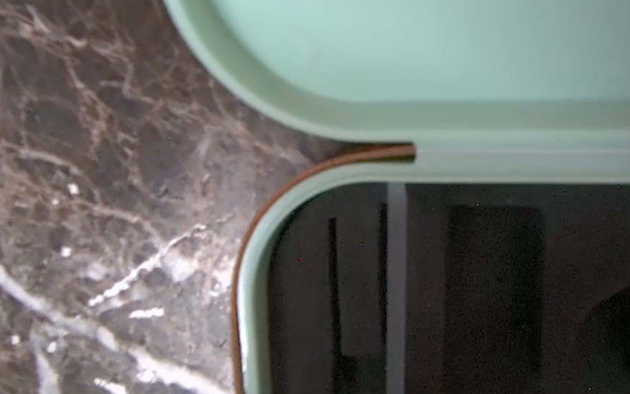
Estimate depth: the point at <260, 229>. 10.2 cm
Estimate depth: the point at <252, 289>. 10.4 cm
Estimate depth: the point at <463, 320>. 9.9 cm
Estimate depth: the point at <122, 321>. 12.2 cm
